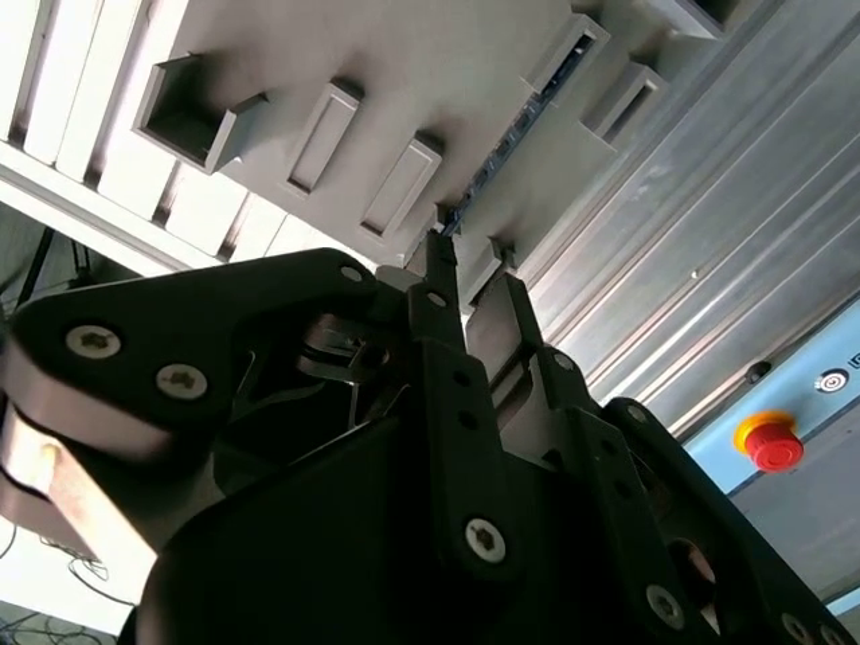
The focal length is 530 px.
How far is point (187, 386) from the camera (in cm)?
7.2
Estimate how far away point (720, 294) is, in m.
0.317
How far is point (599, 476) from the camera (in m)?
0.088
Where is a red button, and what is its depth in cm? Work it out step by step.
Location: (771, 444)
Opposite edges: (759, 428), (789, 468)
Apparent size = √((789 − 759)² + (468 − 428)²) = 50 px
Real size ≈ 2.9 cm
Depth = focal length × real size / apparent size = 530 × 2.9 / 50 = 30.7 cm
